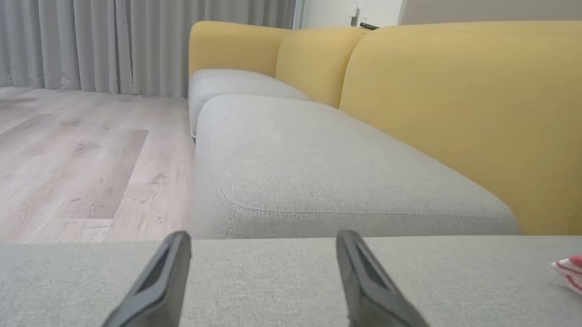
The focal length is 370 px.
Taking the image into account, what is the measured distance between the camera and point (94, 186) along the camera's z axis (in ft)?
4.250

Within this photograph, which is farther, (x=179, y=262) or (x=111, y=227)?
(x=111, y=227)

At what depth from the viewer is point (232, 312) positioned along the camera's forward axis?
0.787 ft

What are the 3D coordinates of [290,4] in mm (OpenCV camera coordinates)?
(-17, -1429, 3514)

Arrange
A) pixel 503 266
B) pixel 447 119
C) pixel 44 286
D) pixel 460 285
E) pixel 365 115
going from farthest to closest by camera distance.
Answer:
pixel 365 115
pixel 447 119
pixel 503 266
pixel 460 285
pixel 44 286

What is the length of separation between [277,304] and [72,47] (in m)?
3.567

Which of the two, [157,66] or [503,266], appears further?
[157,66]

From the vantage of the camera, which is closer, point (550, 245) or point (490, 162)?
point (550, 245)

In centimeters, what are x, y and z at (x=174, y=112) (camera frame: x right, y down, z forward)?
(-87.8, -38.0, 275.4)

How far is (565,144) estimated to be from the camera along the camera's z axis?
67.9cm

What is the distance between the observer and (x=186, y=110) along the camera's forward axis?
2.850 m

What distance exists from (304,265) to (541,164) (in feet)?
1.983

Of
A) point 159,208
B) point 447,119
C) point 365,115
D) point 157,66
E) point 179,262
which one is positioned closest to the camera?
point 179,262

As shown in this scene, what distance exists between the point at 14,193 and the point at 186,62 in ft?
8.050

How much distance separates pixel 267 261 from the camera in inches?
12.60

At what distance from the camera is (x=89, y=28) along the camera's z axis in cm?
309.7

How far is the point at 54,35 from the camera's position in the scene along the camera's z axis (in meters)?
3.035

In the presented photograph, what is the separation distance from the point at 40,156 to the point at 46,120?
2.326 ft

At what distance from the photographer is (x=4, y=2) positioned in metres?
2.872

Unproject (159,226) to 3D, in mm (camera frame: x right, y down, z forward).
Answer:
(-406, 193, 1092)

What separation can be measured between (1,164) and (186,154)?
78.6cm

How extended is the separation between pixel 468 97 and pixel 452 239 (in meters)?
0.576

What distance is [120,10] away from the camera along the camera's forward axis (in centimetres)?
312.9
